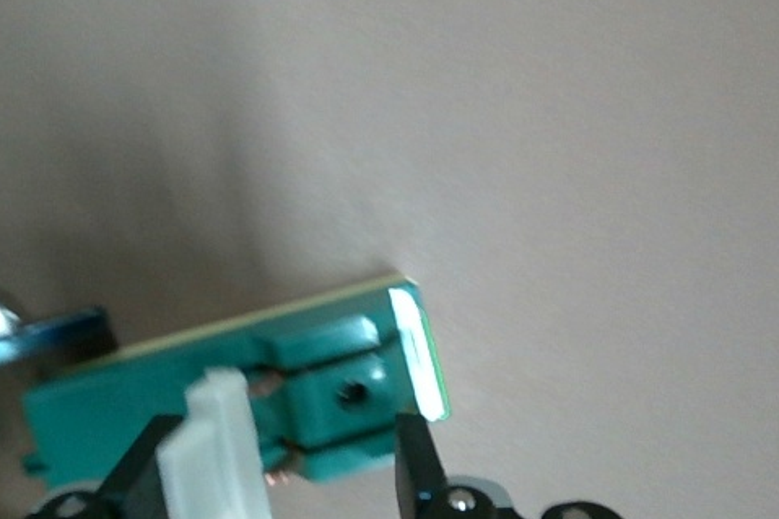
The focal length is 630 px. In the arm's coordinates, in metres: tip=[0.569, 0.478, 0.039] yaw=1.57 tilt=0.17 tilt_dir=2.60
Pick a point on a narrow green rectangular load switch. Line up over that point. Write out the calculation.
Narrow green rectangular load switch: at (335, 363)
Where the gripper would land: (285, 448)
Gap right in the image ≈ 0.014 m
Gap up in the image ≈ 0.024 m
Image right, in the arm's axes = (cos(yaw), sin(yaw)) = (cos(1.57), sin(1.57)) = (0.001, 1.000)
Image up, in the arm's axes = (-sin(yaw), cos(yaw)) = (-1.000, 0.001)
Move = gap right * image right + gap up * image up = 0.014 * (0.001, 1.000) + 0.024 * (-1.000, 0.001) = (-0.024, 0.014) m
Target = tip + move = (0.569, 0.478) + (-0.024, 0.014) = (0.545, 0.492) m
Length of the move = sqrt((-0.024)^2 + 0.014^2) = 0.028 m
Already lined up (within 0.02 m)? 0.028 >= 0.02, so no
